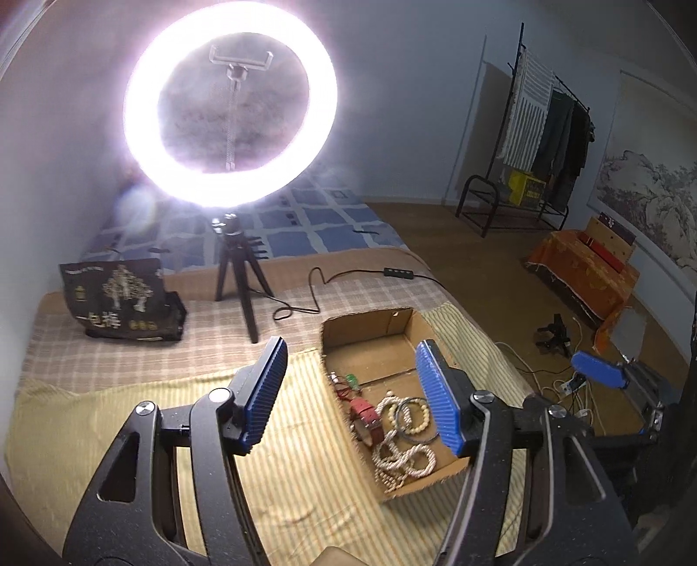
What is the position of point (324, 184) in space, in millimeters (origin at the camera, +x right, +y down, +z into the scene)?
(-109, -401, 1136)

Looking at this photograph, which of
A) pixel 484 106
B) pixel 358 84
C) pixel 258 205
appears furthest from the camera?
pixel 484 106

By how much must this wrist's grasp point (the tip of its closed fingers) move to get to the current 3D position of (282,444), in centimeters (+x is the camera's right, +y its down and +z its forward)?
(-8.4, 17.8, 15.0)

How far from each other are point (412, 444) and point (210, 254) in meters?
0.594

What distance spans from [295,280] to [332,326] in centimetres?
18.9

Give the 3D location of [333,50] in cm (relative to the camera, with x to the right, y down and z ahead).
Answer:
(-9.2, -131.4, 116.2)

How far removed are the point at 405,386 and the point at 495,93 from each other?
93.45 inches

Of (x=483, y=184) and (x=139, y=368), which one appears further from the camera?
(x=483, y=184)

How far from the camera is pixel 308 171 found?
1.270 m

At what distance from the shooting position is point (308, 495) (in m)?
0.232

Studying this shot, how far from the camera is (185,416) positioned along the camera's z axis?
0.218ft

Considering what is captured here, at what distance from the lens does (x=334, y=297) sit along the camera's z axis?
525 mm

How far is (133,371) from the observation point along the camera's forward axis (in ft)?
0.981

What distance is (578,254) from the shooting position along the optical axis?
3.719 feet

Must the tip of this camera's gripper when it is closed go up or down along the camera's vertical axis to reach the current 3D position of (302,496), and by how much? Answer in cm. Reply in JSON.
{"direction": "down", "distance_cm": 22.2}

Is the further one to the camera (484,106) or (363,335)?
(484,106)

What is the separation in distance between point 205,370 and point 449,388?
1.239 ft

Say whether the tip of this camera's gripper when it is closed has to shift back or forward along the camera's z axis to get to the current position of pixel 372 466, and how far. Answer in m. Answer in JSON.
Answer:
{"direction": "forward", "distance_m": 0.138}

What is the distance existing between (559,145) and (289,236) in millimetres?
2165

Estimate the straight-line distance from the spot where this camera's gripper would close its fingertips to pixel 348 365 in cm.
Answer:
28.1

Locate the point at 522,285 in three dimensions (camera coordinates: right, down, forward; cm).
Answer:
(101.1, 6.2, 133.2)

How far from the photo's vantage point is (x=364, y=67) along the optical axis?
1282mm

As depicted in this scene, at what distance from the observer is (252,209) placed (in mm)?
839

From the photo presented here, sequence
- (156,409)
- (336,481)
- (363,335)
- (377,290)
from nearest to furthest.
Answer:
(156,409)
(336,481)
(363,335)
(377,290)

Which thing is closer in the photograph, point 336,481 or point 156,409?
point 156,409

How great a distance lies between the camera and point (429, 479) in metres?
0.241

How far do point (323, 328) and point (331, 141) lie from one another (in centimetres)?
148.2
